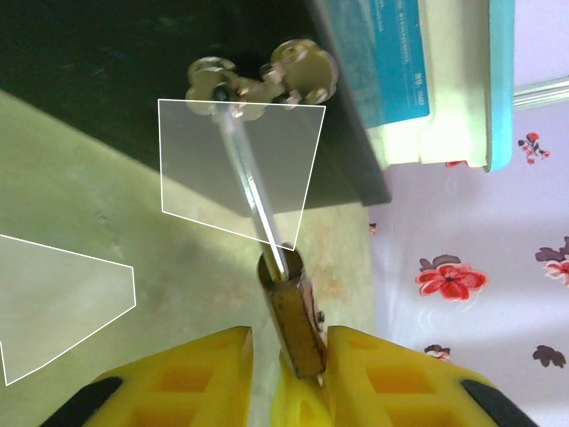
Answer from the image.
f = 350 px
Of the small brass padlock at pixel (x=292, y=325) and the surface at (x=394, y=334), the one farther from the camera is the surface at (x=394, y=334).
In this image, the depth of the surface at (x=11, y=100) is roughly 0.094 m.
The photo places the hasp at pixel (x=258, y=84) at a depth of 0.080 m.
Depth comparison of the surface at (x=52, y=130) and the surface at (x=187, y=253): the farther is the surface at (x=187, y=253).
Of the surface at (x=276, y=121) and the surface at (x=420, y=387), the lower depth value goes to the surface at (x=420, y=387).
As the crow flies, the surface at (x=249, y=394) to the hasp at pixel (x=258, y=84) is 0.078 m.
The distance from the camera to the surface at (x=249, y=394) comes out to 0.091 m.
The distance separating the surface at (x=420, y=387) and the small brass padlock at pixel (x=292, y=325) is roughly 0.031 m.
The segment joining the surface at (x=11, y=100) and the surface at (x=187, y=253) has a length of 0.084 m.
